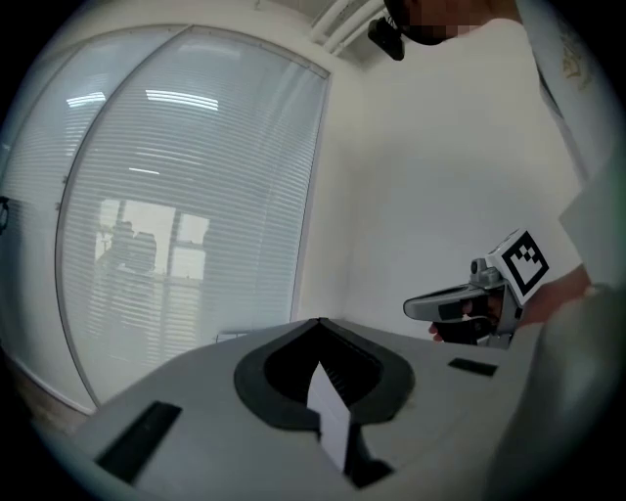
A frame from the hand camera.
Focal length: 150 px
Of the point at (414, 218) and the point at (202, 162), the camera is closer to the point at (202, 162).
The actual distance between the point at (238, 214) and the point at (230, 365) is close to 52 cm.
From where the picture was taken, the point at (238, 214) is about 48 cm away.
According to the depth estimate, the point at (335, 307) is 69 cm from the camera.
